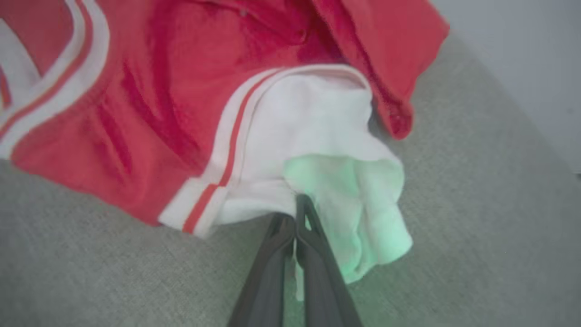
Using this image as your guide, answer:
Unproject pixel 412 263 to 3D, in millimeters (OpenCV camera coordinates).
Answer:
(77, 64, 138)

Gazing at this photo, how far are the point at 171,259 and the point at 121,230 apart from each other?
1.23 inches

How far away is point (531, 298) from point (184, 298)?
0.237 metres

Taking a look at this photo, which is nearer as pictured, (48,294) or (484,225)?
(48,294)

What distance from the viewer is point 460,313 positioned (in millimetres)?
136

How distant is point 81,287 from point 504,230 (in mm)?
273

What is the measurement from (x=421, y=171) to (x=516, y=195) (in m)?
0.090

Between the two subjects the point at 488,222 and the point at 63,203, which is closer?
the point at 63,203

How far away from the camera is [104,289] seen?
0.369 feet

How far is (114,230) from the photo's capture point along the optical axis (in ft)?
0.382

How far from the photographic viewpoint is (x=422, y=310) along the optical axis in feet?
0.435

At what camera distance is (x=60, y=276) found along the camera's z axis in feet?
0.364

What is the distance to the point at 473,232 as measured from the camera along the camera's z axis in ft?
0.497

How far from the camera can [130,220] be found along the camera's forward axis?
118mm

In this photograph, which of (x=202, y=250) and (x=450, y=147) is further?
(x=450, y=147)

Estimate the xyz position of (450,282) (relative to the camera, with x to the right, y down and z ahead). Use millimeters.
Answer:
(104, 77, 140)

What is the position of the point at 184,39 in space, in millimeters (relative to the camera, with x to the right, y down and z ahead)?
(-62, -73, 129)

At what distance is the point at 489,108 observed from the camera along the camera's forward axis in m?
0.183

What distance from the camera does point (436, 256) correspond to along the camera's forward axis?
0.466ft

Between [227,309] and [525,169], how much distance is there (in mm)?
246
